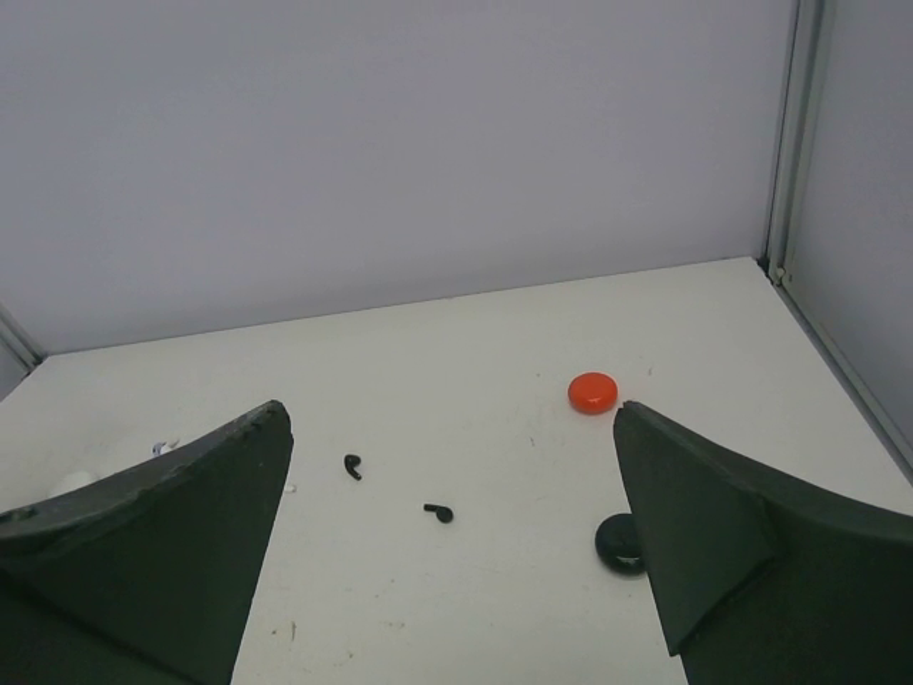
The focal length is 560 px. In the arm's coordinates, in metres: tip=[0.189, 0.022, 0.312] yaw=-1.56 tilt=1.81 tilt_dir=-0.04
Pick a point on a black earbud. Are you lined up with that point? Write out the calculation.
Black earbud: at (353, 460)
Spot straight below the gripper: below the image
Gap right in the image ≈ -0.174 m
Gap up in the image ≈ 0.276 m
Image right, in the arm's axes = (cos(yaw), sin(yaw)) = (cos(-1.56), sin(-1.56)) = (0.011, -1.000)
Image up, in the arm's axes = (-sin(yaw), cos(yaw)) = (1.000, 0.011)
Move = gap right · image right + gap up · image up = -0.174 · (0.011, -1.000) + 0.276 · (1.000, 0.011) = (0.274, 0.177) m
Target = tip + move = (0.189, 0.022) + (0.274, 0.177) = (0.463, 0.199) m
Distance to move = √(0.274² + 0.177²) = 0.326 m
Lined up (within 0.02 m)? 0.326 ≥ 0.02, so no
